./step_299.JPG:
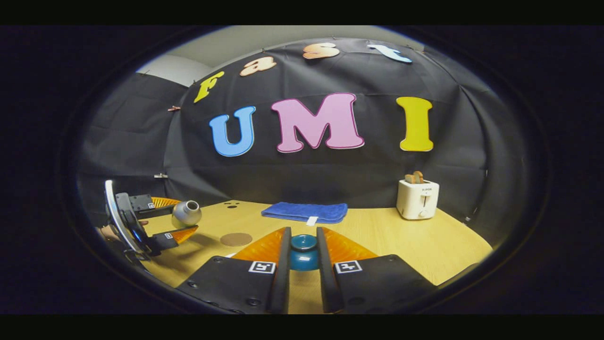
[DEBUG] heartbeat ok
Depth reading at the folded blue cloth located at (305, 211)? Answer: ~0.557 meters.
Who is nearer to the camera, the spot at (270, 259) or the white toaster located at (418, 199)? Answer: The spot at (270, 259).
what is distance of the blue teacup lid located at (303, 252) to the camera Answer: ~0.109 meters.
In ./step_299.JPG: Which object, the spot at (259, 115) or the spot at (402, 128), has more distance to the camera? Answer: The spot at (259, 115).
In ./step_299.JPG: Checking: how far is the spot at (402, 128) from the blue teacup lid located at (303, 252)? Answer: ~0.526 meters.
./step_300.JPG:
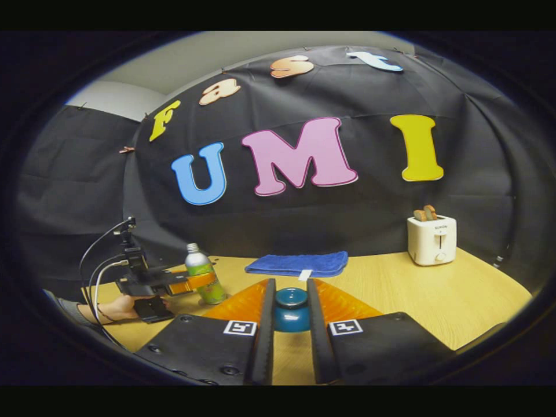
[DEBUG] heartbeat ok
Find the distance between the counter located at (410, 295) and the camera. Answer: ~0.218 meters.
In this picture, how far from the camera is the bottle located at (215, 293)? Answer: ~0.350 meters.
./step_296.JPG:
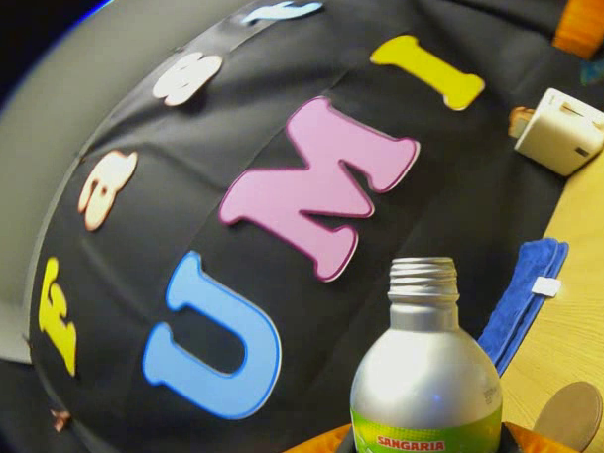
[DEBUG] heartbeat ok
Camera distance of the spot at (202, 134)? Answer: ~0.787 meters.
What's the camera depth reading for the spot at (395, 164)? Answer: ~0.658 meters.
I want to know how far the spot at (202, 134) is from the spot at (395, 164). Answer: ~0.506 meters.
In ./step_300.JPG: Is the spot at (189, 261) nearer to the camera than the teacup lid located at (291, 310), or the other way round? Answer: The teacup lid located at (291, 310).
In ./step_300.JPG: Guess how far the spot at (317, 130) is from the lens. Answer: ~0.468 meters.
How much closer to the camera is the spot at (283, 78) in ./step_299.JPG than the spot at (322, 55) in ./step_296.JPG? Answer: 0.370 meters.
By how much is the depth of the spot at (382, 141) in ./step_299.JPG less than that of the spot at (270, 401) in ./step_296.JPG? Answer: 0.129 meters.
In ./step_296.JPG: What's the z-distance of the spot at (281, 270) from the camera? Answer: ~0.626 meters.
